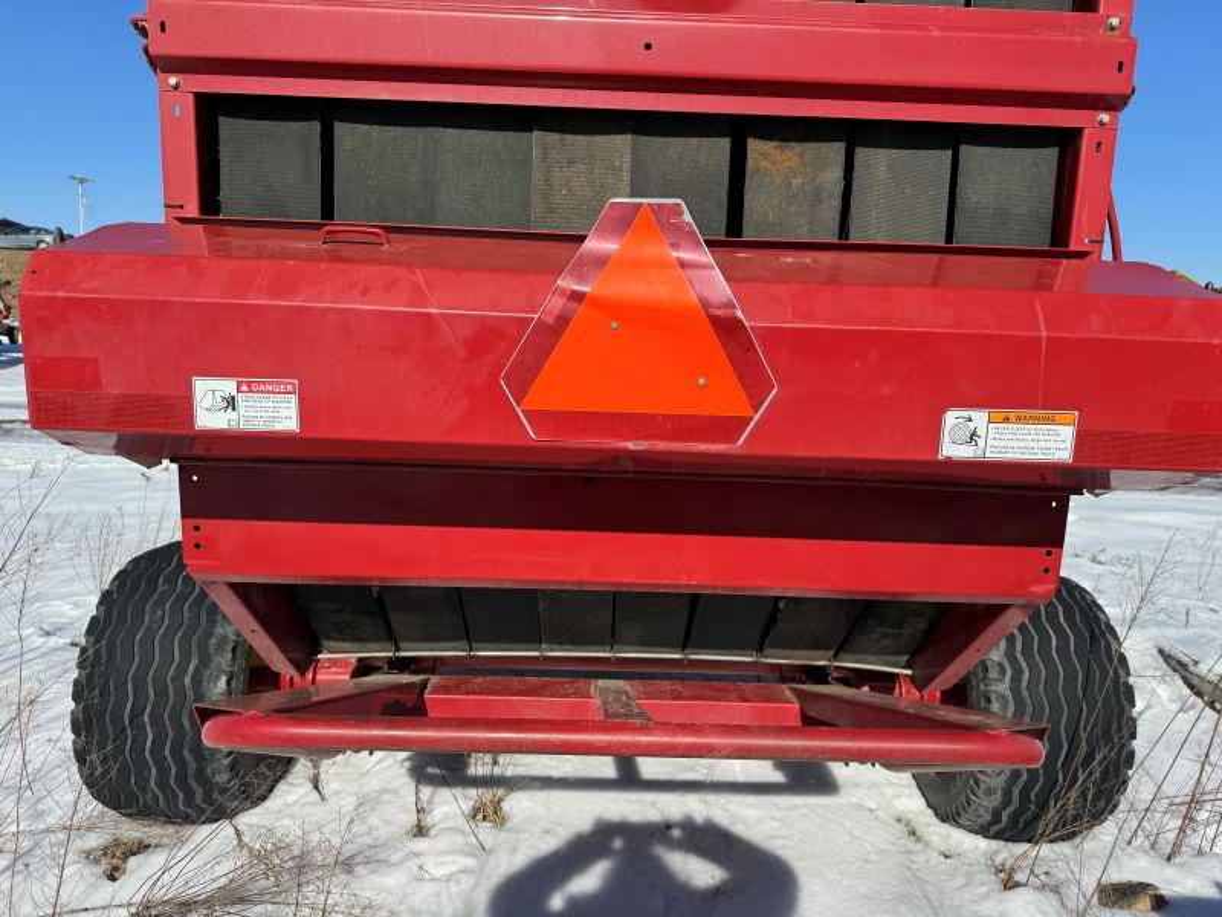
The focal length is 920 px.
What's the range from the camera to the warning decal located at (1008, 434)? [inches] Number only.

55.0

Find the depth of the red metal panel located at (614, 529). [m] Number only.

1.618

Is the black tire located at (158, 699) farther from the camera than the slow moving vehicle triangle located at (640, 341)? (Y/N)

Y

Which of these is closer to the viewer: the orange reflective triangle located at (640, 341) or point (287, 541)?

orange reflective triangle located at (640, 341)

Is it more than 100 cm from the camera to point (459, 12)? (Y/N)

Y

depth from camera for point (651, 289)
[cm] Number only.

136.4

